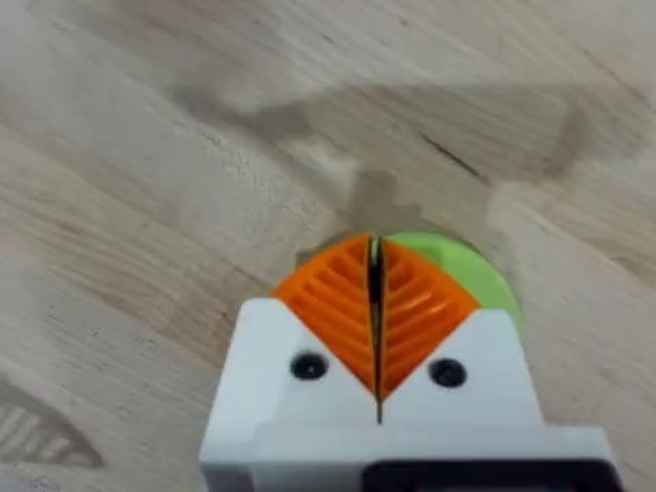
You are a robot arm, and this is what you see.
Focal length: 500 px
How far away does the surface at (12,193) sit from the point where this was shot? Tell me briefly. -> The surface at (12,193) sits 22.8 centimetres from the camera.
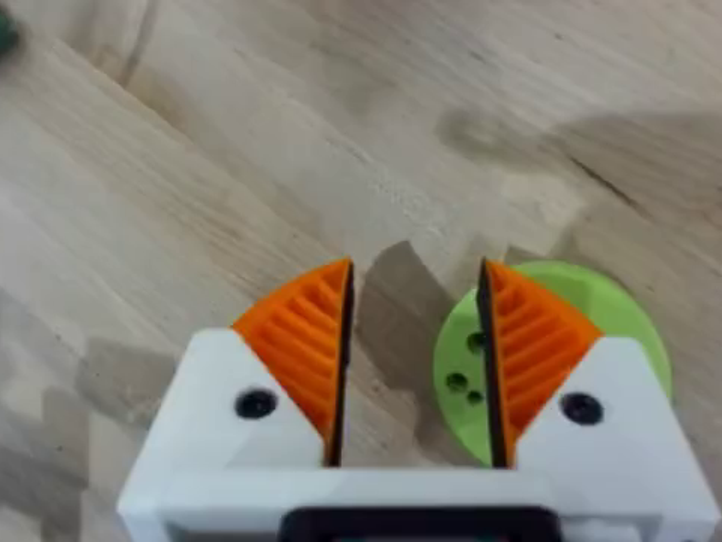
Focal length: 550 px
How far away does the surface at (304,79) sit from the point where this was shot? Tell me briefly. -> The surface at (304,79) sits 25.2 centimetres from the camera.
